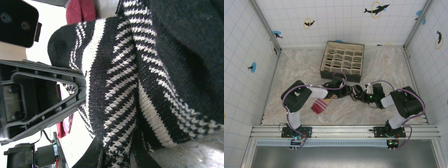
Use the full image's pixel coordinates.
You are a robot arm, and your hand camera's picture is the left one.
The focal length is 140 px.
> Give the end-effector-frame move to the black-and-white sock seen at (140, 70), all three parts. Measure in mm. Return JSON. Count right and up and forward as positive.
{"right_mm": 13, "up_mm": 45, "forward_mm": 5}
